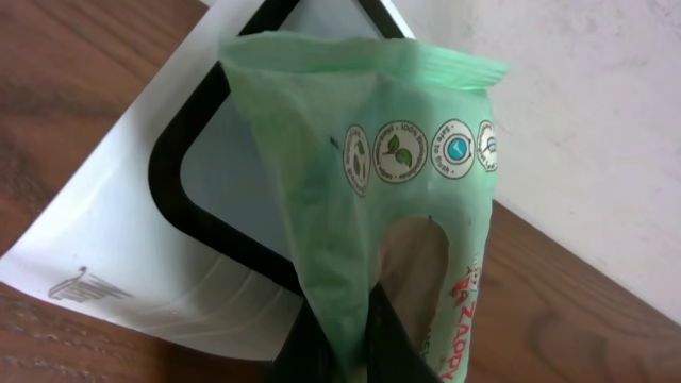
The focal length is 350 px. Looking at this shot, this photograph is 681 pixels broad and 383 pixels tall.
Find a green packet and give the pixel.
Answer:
(394, 192)

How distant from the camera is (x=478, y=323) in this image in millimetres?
231

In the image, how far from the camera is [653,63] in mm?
159

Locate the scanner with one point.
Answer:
(117, 245)

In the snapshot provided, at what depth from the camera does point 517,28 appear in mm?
160

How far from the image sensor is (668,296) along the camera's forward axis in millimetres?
353

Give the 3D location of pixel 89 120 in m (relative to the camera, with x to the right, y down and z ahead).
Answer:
(-0.102, -0.028, 0.141)

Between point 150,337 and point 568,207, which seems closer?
point 150,337

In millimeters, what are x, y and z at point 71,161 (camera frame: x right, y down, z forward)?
(-104, -11, 133)

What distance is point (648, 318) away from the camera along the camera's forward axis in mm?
378

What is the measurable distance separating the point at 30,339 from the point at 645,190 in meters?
0.333

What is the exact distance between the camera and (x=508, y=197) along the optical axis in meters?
0.274

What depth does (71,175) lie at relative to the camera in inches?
5.21

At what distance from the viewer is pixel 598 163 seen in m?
0.219

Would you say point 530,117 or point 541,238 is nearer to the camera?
point 530,117

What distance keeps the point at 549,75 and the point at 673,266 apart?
0.848ft

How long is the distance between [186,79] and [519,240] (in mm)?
282

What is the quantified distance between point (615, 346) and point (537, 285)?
127mm

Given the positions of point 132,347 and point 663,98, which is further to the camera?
point 663,98
